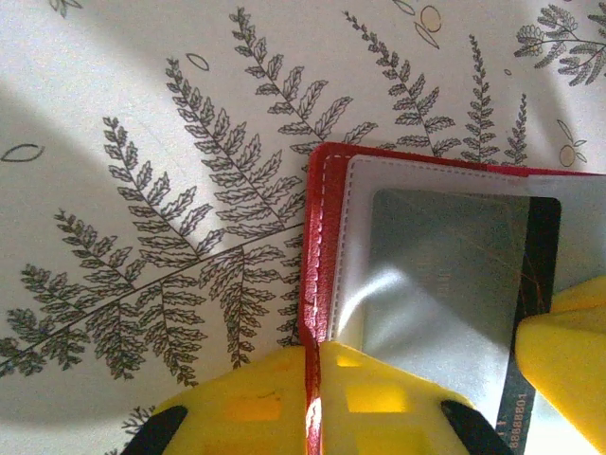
The depth gap between the surface at x=32, y=83 and the farther surface at x=571, y=187 is 4.8 centimetres.
The depth gap between the surface at x=97, y=413 and the farther surface at x=380, y=63 is 2.2 centimetres.
The scene depth at the surface at x=372, y=245 is 9.4 centimetres.
From the surface at x=571, y=187 to the surface at x=380, y=63 it is 7.5 centimetres.
distance from the surface at x=32, y=83 to the surface at x=275, y=295 is roughly 6.6 centimetres
